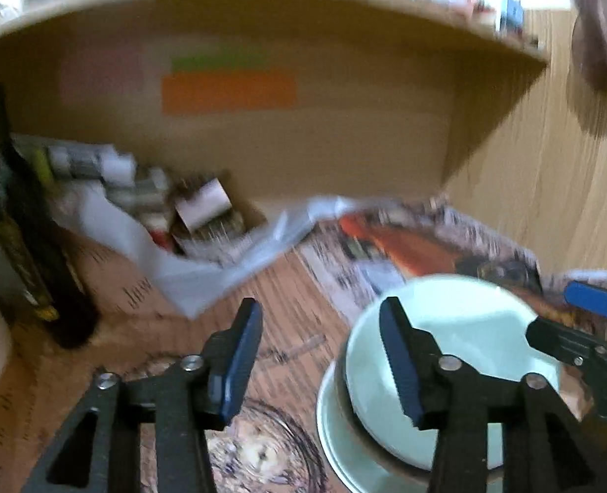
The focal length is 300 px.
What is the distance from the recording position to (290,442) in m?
0.214

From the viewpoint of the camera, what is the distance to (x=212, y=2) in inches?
7.71

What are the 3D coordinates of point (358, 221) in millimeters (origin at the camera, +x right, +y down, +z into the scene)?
(100, -46, 547)

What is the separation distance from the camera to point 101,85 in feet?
1.036

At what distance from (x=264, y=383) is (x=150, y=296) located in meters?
0.163

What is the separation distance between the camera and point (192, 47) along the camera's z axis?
33.5cm

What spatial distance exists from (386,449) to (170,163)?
17.42 inches

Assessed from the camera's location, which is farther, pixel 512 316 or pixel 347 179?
pixel 347 179

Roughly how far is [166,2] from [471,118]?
1.674 ft

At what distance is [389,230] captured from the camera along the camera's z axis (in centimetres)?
52.7

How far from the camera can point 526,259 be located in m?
0.391

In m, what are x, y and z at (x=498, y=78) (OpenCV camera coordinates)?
(0.325, -0.279, 0.374)

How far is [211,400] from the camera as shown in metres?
0.069

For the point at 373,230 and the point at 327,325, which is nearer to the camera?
the point at 327,325

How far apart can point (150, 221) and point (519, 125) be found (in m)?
0.554

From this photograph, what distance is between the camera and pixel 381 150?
1.711ft

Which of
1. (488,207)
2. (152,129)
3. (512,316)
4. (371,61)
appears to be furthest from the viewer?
(488,207)

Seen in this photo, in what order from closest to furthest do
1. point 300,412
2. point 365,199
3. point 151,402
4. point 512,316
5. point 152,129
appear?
point 151,402 < point 512,316 < point 300,412 < point 152,129 < point 365,199

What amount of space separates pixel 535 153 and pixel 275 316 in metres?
0.440

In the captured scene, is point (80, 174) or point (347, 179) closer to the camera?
point (80, 174)

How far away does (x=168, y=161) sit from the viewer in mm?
415

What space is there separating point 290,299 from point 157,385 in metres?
0.304

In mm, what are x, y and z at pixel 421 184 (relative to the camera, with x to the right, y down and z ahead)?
(248, -128, 596)
